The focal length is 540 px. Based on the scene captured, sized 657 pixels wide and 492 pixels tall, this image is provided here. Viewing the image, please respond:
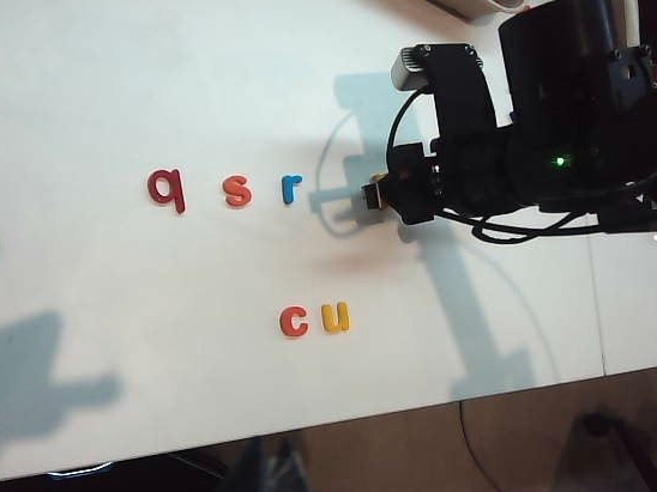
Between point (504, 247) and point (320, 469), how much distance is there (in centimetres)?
84.2

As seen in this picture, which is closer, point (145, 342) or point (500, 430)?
point (145, 342)

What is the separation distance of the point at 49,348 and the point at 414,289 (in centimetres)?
29.5

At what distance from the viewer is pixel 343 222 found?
18.38 inches

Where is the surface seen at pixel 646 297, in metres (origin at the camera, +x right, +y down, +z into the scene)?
(0.380, 0.061, 0.658)

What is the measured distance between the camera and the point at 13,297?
342 millimetres

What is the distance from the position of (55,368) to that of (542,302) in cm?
45.5

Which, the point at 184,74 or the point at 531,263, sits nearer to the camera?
the point at 184,74

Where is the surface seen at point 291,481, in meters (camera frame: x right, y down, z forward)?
(-0.078, 0.506, 1.174)

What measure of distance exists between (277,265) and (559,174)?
0.710 ft

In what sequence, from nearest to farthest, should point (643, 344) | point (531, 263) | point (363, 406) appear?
point (363, 406) < point (531, 263) < point (643, 344)

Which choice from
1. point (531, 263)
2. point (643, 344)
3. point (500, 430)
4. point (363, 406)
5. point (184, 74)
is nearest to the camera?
point (184, 74)

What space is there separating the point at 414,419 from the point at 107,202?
112.5cm

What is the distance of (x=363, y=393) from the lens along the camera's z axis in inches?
17.81

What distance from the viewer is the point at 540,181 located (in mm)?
324

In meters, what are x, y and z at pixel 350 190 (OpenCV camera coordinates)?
(0.019, -0.048, 0.475)

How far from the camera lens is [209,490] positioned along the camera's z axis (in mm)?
1119

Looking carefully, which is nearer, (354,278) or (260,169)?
(260,169)

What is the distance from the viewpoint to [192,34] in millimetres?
423

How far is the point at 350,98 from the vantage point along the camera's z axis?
488 mm

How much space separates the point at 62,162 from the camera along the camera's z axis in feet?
1.20

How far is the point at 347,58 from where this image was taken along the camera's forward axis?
1.614ft

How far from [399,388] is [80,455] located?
0.25m
